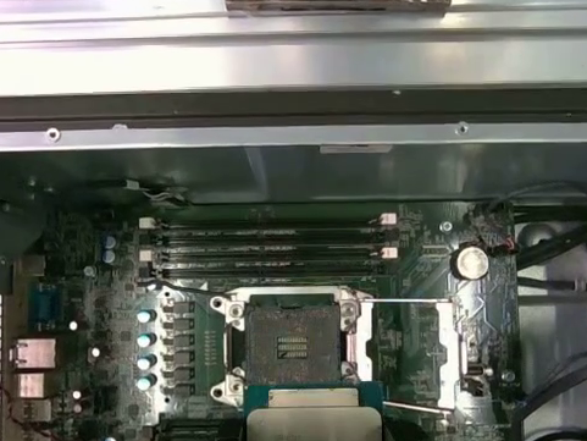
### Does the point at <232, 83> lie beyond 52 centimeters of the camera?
No

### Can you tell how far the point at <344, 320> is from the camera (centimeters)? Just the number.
29.8

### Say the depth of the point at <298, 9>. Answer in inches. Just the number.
13.9

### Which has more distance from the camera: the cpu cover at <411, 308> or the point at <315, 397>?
cpu cover at <411, 308>

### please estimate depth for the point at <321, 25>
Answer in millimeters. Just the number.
349

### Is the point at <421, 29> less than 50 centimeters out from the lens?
Yes

